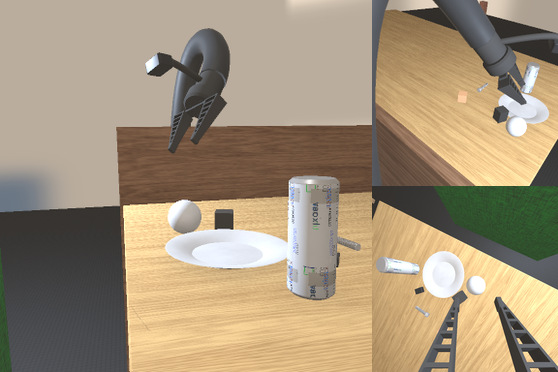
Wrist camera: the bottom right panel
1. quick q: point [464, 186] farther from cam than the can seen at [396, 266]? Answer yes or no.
Yes
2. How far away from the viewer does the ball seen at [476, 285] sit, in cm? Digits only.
24.8
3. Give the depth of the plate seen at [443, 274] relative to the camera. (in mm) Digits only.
347
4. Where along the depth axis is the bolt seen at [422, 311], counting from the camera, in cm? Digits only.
36.2
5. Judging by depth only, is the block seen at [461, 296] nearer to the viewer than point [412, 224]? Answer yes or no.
Yes
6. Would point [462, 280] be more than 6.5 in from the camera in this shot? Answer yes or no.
Yes
